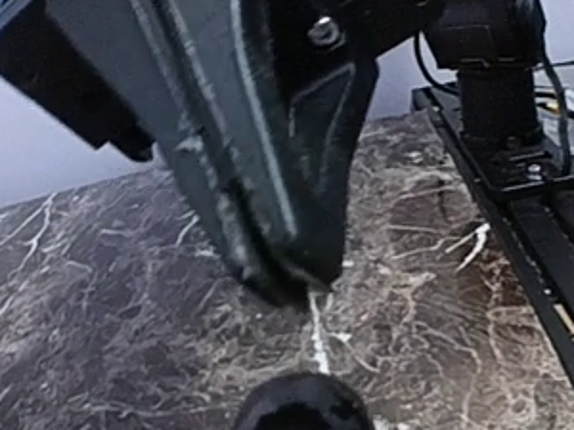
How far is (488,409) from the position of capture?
26.8 cm

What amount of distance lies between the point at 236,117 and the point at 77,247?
0.479 m

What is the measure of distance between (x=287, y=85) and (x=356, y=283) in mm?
258

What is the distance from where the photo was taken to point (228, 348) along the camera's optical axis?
1.178 feet

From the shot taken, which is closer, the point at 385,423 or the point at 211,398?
the point at 385,423

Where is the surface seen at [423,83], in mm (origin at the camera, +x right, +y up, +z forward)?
(153, 150, 723)

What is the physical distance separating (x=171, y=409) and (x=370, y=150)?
33.2cm

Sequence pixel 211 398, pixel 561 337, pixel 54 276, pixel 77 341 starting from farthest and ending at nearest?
pixel 54 276 → pixel 77 341 → pixel 211 398 → pixel 561 337

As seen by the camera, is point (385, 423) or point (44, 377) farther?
point (44, 377)

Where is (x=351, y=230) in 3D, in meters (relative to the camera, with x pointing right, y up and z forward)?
(0.044, -0.011, 0.455)

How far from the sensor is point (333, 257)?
0.100 meters

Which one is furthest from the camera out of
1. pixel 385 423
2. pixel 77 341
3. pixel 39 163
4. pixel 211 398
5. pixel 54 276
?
pixel 39 163

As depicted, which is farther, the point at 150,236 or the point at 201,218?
the point at 150,236

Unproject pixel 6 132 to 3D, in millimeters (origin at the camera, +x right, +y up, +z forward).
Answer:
(-343, 104, 754)

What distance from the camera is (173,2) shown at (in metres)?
0.111

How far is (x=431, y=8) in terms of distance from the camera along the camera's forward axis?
0.156 meters

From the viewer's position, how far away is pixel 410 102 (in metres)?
0.725

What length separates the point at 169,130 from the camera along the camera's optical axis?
105 millimetres

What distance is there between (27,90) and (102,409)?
23.4cm

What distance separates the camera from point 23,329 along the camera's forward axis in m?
0.436

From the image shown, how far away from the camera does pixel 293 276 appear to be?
0.097 m

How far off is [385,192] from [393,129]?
0.142 meters

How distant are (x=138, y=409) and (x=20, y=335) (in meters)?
0.149
